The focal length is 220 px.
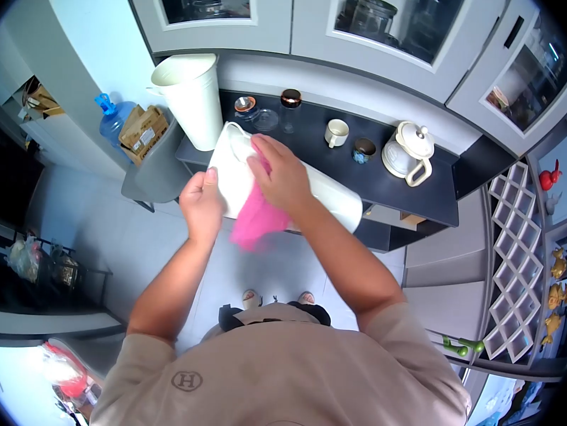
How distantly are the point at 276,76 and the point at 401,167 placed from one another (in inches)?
22.40

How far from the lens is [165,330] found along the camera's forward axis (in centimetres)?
29.1

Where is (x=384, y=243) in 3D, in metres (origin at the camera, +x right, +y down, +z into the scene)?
(0.732, 0.222, 1.455)

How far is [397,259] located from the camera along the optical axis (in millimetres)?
1526

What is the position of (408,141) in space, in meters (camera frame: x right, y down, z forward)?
(0.417, -0.235, 0.608)

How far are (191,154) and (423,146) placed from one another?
2.832 ft

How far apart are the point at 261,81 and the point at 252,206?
581mm

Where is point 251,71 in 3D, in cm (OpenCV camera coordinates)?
(-11.4, -52.7, 68.5)

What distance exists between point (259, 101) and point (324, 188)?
535 mm

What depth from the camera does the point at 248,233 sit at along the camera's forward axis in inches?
15.86

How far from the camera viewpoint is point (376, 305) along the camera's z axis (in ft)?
0.977

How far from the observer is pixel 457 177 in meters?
0.781

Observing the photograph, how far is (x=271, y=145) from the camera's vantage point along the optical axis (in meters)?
0.361

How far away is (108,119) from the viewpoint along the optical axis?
2.463 feet

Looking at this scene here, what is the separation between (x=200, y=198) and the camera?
31.3cm

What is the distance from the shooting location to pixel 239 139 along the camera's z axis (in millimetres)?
365
